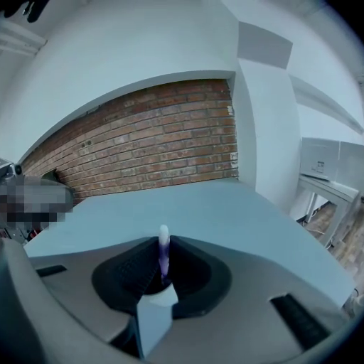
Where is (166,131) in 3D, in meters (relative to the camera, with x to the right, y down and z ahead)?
(-0.090, -0.314, 0.628)

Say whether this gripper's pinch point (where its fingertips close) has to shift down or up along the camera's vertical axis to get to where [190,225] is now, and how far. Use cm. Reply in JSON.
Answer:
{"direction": "down", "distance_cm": 9.8}

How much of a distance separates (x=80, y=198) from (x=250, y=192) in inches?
51.36

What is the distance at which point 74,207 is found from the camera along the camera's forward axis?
0.553 metres

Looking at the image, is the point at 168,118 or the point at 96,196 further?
the point at 96,196

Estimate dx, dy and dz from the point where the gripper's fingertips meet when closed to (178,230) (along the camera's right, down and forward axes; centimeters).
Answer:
(1.4, 11.1, 23.7)

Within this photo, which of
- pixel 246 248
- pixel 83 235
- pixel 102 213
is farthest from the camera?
pixel 102 213

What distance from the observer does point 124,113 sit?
56.4 cm

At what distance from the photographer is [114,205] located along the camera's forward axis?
0.547 metres

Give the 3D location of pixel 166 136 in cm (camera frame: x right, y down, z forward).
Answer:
(-9.6, -28.5, 63.7)

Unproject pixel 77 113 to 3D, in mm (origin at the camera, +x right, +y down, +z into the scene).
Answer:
(-692, -476, 443)

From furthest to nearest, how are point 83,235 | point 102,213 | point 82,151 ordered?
1. point 82,151
2. point 102,213
3. point 83,235

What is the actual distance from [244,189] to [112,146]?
868 mm

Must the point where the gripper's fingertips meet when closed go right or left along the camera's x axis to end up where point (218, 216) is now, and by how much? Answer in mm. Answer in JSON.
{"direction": "right", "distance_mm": 159}

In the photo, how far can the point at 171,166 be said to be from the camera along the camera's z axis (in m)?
0.696

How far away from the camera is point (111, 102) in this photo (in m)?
0.524

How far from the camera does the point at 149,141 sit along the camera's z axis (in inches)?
25.09

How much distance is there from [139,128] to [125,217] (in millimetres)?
538

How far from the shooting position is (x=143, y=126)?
0.605 m

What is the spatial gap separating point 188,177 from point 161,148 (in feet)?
0.871

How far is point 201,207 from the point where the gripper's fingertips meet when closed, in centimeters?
36.7

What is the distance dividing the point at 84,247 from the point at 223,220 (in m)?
0.515

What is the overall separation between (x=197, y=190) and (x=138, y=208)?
34.2 centimetres

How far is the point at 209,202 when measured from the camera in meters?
0.478

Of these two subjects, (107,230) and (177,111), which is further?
(177,111)

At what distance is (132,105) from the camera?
55.4cm

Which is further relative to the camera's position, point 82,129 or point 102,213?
point 82,129
